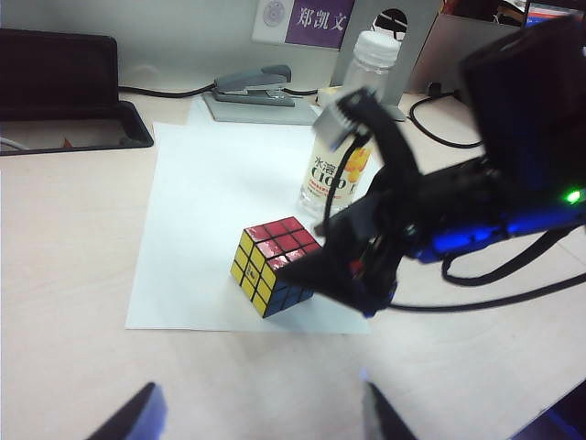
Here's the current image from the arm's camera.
* **the bottle along-axis distance ahead of gripper:** 14 inches.
* **lateral correction for the bottle:** Right.
* **remaining stroke from the fingertips to the cube:** 9 inches.
